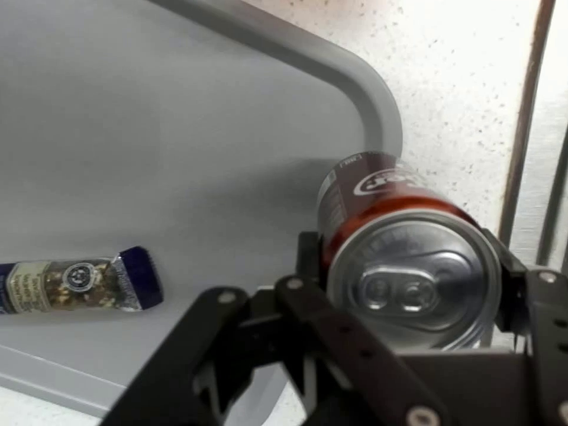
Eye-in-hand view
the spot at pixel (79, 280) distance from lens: 0.288 m
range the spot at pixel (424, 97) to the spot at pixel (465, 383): 0.201 m
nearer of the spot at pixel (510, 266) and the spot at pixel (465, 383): The spot at pixel (465, 383)
